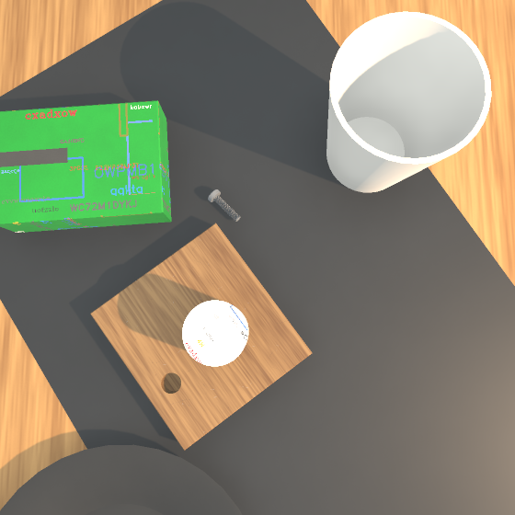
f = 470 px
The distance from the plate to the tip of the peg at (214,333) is 3.3 cm.
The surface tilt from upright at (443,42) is 8°.
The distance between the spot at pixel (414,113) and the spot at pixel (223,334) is 18.6 cm.
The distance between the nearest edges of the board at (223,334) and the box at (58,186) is 2.2 cm.
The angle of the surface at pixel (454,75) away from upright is 7°.
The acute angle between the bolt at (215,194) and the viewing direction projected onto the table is 44°.
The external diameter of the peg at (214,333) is 3.7 cm.
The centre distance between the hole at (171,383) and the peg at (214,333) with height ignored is 4.4 cm.
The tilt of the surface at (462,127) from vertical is 7°.
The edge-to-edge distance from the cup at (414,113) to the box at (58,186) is 10.7 cm.
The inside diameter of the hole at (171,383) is 1.3 cm.
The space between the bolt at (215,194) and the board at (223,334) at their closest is 1.0 cm.
